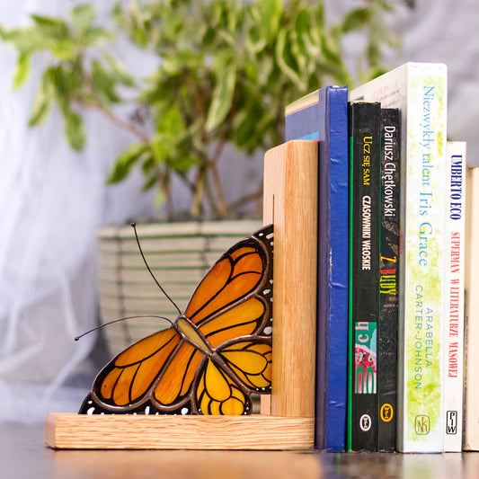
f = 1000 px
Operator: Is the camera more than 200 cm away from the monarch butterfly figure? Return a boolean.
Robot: false
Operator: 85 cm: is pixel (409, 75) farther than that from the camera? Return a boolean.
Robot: false
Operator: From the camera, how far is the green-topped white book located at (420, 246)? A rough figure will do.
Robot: Its depth is about 61 cm.
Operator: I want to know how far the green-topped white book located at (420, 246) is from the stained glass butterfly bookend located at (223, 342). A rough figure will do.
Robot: About 14 cm.
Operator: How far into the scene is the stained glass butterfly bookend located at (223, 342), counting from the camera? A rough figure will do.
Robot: Roughly 63 cm.
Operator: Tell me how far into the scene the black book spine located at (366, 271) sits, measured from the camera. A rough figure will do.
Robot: About 61 cm from the camera.
